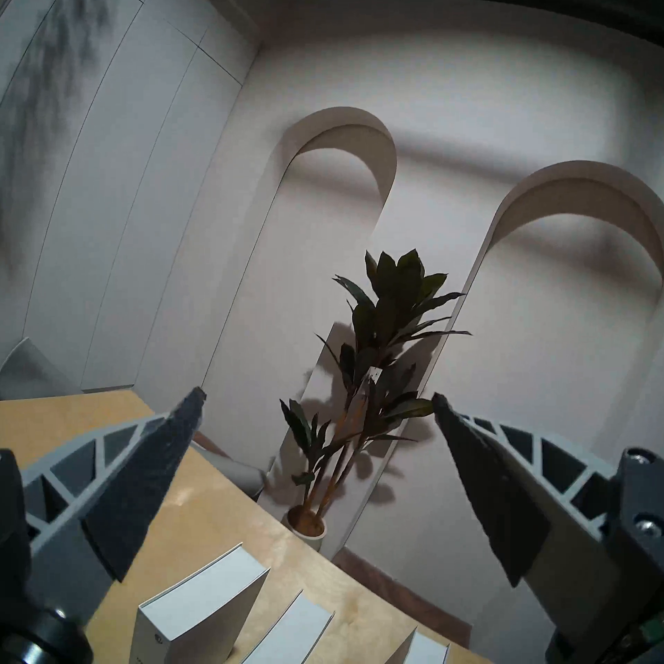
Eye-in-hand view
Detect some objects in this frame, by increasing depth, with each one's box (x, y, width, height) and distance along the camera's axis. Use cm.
white box: [129, 545, 140, 119]; 27.3 cm
white box: [244, 591, 90, 73]; 28.5 cm
green potted plant: [281, 249, 189, 300]; 140.2 cm

